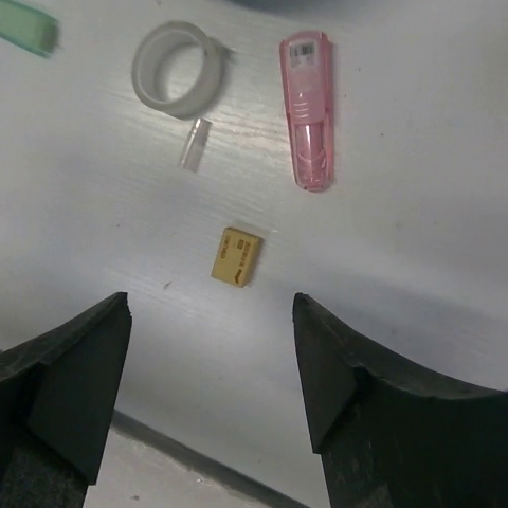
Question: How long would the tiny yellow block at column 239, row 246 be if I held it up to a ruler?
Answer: 3.3 cm

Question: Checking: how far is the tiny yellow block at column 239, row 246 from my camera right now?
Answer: 25.1 cm

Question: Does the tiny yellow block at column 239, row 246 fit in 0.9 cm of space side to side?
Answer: No

